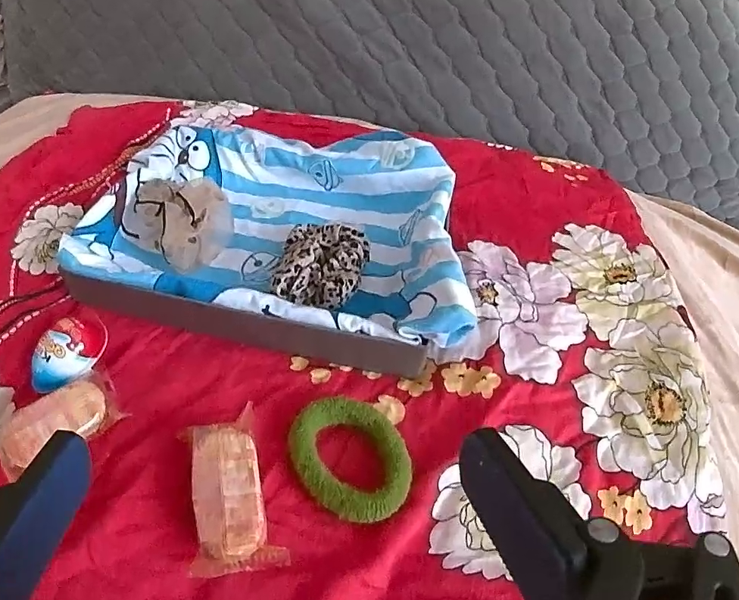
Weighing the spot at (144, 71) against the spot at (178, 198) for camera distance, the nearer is the spot at (178, 198).
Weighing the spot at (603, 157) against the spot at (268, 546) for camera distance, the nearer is the spot at (268, 546).
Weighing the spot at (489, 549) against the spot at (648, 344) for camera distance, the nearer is the spot at (489, 549).
